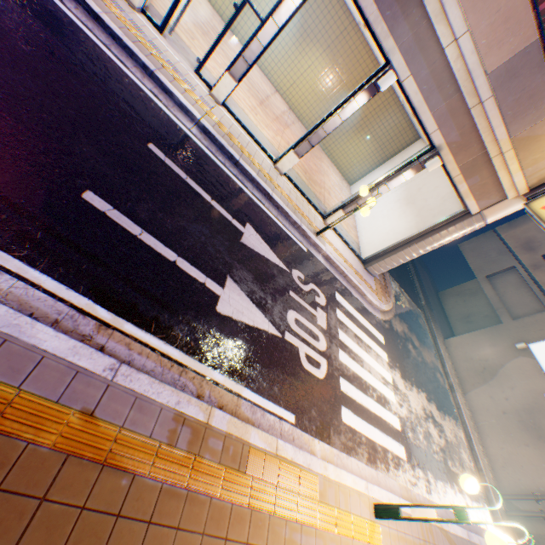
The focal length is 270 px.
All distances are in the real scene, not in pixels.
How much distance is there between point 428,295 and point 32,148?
77.6ft

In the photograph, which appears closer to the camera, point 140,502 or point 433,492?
point 140,502

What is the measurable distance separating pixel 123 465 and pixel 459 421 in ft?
51.3

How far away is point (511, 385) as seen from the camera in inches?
555

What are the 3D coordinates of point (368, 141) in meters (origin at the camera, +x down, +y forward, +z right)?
(-7.35, 15.32, 5.39)

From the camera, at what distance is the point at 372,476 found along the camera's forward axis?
6.18 meters

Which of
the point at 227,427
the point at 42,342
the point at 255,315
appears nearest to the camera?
the point at 42,342

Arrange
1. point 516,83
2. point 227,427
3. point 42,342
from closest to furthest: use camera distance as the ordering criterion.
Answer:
point 42,342 < point 227,427 < point 516,83

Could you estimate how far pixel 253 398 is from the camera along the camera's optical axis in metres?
4.70

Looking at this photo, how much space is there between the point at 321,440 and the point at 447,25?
32.2 feet

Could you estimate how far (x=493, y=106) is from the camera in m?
7.32

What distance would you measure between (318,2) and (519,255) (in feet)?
60.9

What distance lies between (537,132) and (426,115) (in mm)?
3038

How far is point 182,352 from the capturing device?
4.10 m

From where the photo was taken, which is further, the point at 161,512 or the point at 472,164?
the point at 472,164

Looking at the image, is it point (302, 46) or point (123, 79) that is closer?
point (123, 79)

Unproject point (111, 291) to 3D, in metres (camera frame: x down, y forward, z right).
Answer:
(0.26, 3.73, -2.20)

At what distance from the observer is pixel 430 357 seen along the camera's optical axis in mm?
14438

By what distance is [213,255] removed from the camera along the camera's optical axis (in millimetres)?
5543

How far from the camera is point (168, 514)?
2.92 m

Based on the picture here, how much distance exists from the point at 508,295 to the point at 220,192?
761 inches

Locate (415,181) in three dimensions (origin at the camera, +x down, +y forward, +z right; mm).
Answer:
(-4319, 12977, 6833)

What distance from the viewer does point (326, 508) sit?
454cm
